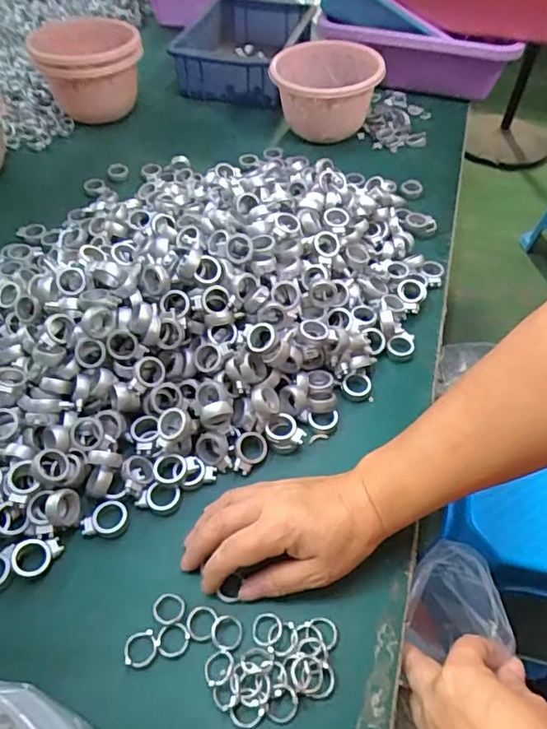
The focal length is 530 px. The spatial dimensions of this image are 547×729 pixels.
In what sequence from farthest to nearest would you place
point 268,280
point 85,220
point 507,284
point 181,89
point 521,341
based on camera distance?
point 507,284, point 181,89, point 85,220, point 268,280, point 521,341

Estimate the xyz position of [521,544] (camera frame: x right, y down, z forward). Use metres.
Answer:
(0.294, 0.214, 0.635)

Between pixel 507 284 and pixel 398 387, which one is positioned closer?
pixel 398 387

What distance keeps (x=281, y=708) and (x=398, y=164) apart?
2.013 feet

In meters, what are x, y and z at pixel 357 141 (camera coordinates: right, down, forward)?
(0.116, -0.307, 0.735)

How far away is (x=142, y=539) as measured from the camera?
401 millimetres

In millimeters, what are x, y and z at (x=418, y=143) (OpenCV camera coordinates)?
(198, -301, 728)

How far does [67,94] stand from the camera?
0.784 meters

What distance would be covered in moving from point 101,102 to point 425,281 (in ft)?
1.910

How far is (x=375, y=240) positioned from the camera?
1.867 feet

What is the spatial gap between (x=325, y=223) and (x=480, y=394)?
27.1 centimetres

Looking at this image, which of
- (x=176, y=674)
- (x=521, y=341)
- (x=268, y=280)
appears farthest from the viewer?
(x=268, y=280)

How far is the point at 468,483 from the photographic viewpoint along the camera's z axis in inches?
13.24

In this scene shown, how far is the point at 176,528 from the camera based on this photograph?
1.334 ft

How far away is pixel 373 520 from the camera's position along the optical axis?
0.354 metres

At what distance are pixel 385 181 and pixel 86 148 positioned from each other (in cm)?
45.5

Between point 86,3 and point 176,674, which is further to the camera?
point 86,3

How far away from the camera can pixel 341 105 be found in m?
0.672

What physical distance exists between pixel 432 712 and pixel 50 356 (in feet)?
1.226

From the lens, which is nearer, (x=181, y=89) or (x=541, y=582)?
(x=541, y=582)

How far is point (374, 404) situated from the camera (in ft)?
1.564

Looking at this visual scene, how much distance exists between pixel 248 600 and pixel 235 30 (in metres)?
0.908

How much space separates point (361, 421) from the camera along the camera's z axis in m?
0.465
